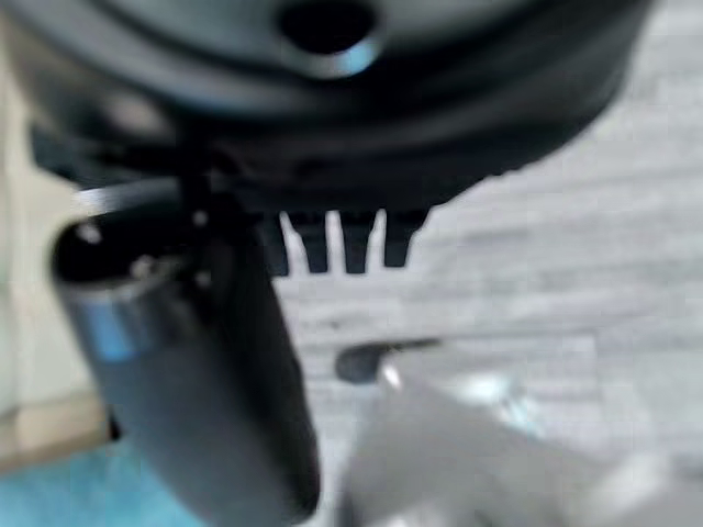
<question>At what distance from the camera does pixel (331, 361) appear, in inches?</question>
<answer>22.5</answer>
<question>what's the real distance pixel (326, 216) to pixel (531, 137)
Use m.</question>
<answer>0.069</answer>
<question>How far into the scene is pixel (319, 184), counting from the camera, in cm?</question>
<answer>6.1</answer>
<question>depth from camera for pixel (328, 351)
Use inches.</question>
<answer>22.6</answer>
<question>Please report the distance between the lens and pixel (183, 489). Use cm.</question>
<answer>7.2</answer>
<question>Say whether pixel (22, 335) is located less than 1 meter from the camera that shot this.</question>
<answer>yep</answer>
